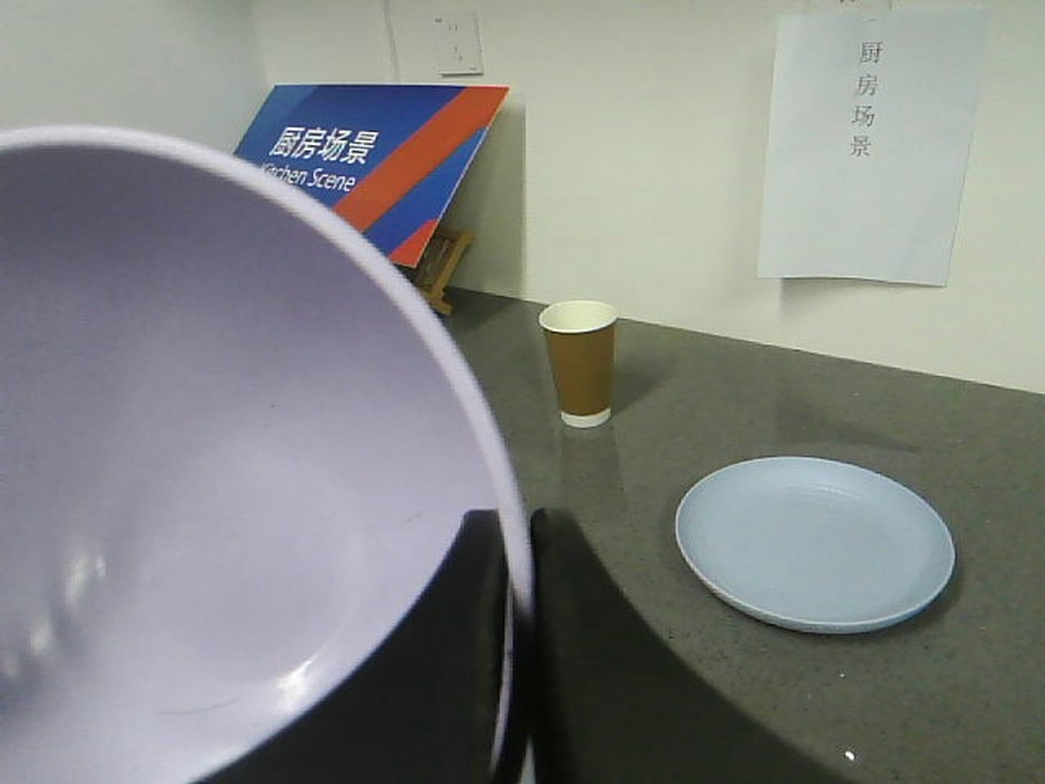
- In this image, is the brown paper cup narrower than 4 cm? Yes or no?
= no
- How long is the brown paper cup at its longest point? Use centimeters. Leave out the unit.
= 14.6
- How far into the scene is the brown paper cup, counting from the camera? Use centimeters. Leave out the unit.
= 93.8
